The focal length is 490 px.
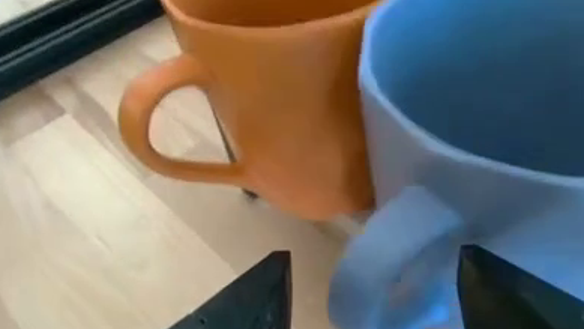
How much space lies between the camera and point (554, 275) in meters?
0.11

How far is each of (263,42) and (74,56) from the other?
0.34 metres

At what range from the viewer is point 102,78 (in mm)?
403

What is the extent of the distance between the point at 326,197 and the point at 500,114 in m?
0.07

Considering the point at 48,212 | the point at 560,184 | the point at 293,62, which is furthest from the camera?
the point at 48,212

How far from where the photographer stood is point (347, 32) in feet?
0.47

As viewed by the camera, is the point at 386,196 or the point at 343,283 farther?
the point at 386,196

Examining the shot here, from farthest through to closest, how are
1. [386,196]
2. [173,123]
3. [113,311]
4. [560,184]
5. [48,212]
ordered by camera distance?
[173,123] → [48,212] → [113,311] → [386,196] → [560,184]

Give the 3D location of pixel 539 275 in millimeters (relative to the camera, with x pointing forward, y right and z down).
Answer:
(106, 57, 25)

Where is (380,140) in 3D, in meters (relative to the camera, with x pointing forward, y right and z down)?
(0.110, 0.020, -0.005)

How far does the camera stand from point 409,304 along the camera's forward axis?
113mm

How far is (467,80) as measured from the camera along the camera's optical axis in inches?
6.03

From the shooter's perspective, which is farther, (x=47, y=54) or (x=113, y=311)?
(x=47, y=54)

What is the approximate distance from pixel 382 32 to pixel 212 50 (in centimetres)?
5.2

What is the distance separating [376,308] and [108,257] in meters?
0.21

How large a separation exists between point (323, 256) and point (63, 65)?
11.87 inches

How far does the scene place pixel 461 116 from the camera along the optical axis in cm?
16.0

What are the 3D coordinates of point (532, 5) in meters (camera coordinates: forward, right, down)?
(0.138, 0.069, -0.046)

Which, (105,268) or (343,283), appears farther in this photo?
(105,268)

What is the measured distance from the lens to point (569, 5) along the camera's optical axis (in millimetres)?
133

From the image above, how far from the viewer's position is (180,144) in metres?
0.33

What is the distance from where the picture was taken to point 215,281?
247mm

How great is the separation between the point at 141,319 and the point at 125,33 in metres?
0.29
